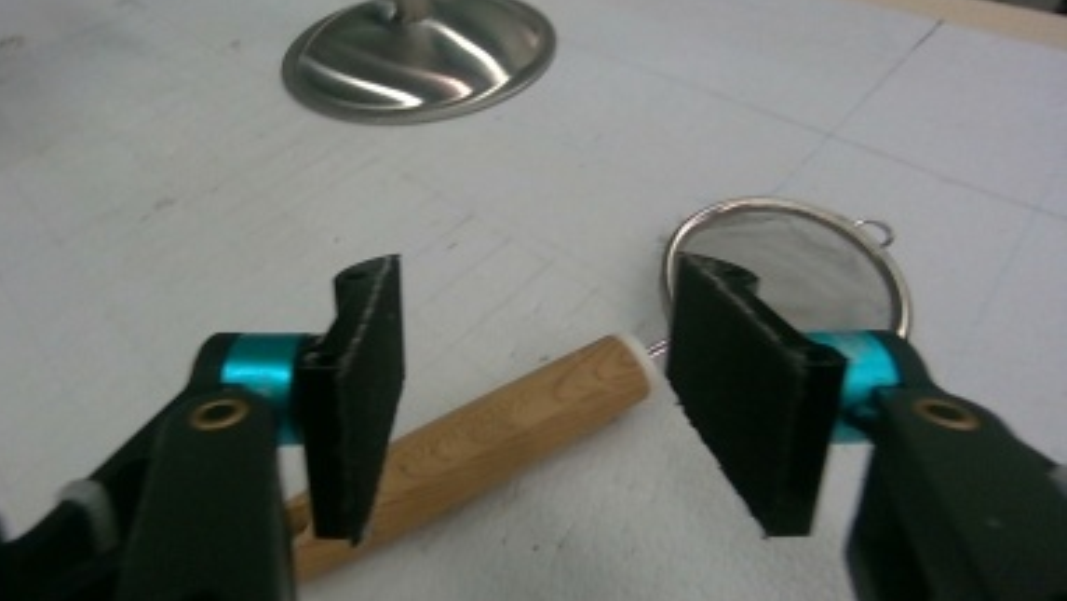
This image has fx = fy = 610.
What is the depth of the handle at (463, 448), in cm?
14.9
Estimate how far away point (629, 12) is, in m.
0.34
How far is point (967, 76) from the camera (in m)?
0.27
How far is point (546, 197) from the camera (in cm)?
24.1
